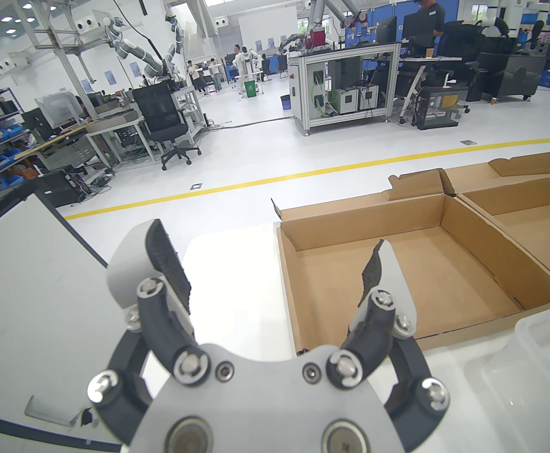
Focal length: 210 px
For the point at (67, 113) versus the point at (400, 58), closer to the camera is the point at (400, 58).
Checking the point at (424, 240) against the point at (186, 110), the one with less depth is the point at (424, 240).
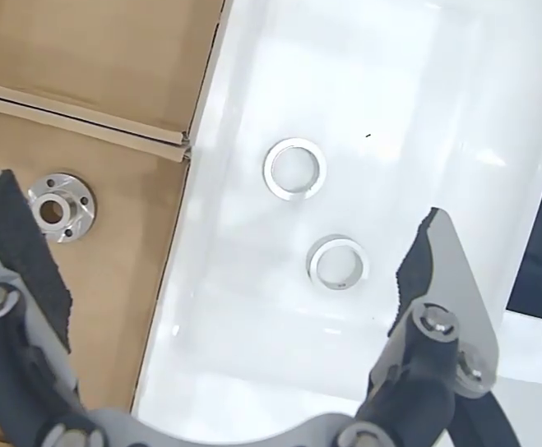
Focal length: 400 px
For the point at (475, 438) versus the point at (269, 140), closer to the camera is the point at (475, 438).
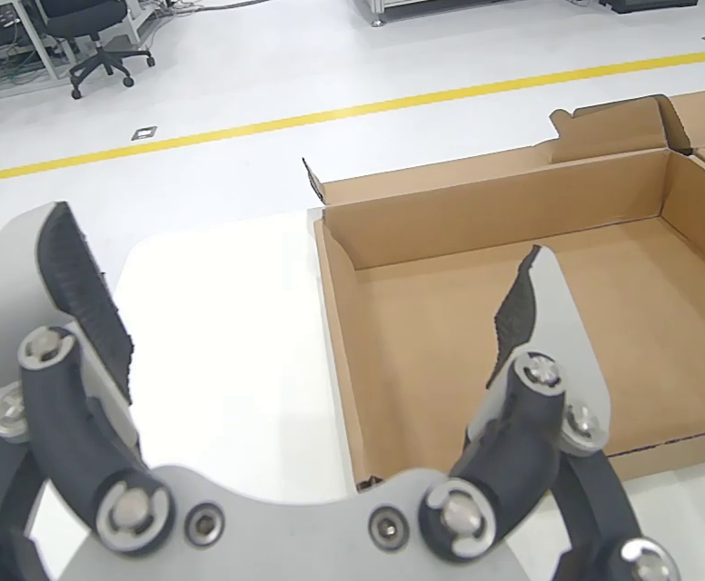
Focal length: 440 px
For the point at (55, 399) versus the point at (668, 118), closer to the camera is the point at (55, 399).
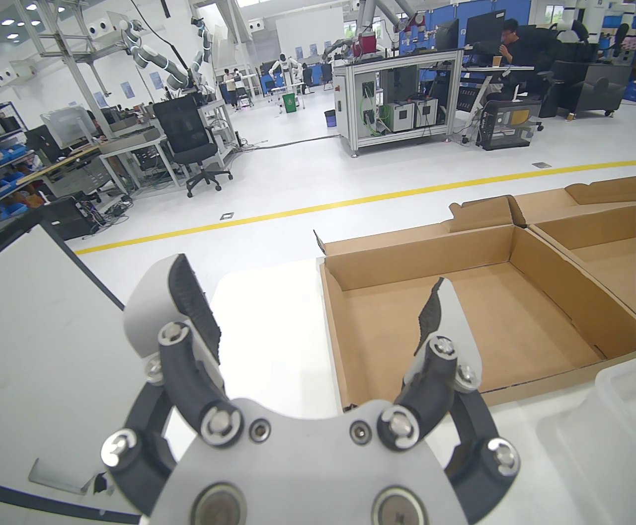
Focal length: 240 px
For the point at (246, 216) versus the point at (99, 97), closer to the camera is the point at (246, 216).
